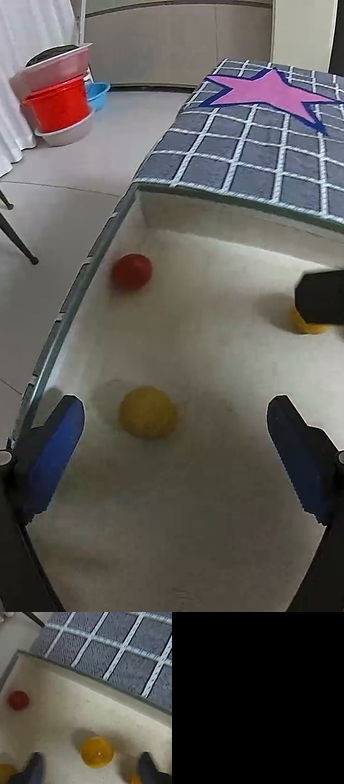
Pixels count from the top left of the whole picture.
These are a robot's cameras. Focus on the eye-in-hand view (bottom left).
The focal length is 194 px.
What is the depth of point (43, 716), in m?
0.18
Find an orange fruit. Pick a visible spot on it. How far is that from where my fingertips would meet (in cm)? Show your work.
Where the fingertips would meet: pixel (92, 760), depth ≈ 12.9 cm
Orange fruit: pixel (96, 752), depth ≈ 13.5 cm
Ahead = object depth − fingertip depth = 13.5 − 12.9 = 0.6 cm
Right of the fingertips ≈ 0.4 cm
Down from the fingertips ≈ -0.4 cm
Total distance = √(ahead² + right² + down²) = √(0.6² + 0.4² + (-0.4)²) = 0.8 cm
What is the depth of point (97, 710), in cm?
16.4
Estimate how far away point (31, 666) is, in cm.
19.9
